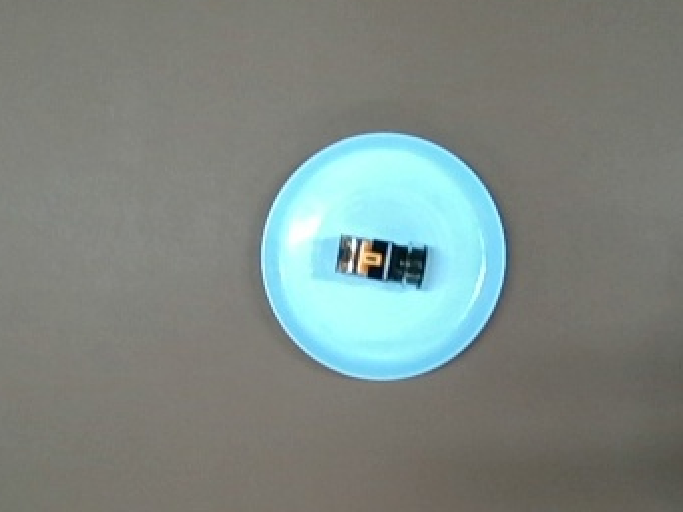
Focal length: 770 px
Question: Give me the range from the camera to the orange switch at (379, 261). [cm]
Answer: about 57.2 cm

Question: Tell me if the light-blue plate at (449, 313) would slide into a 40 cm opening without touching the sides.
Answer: yes

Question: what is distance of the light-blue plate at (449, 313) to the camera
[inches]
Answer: about 23.5 in

